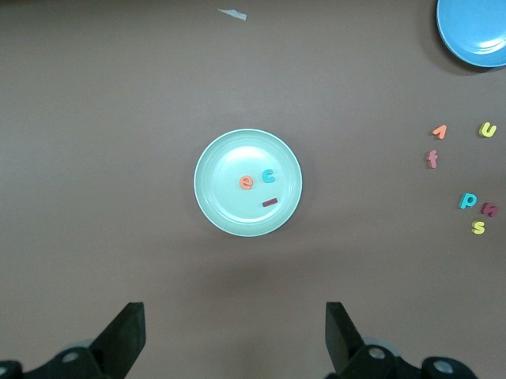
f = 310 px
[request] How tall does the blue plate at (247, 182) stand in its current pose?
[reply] 0.019 m
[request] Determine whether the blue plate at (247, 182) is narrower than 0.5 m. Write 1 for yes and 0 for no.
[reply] 1
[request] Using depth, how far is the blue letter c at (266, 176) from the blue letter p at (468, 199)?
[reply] 0.389 m
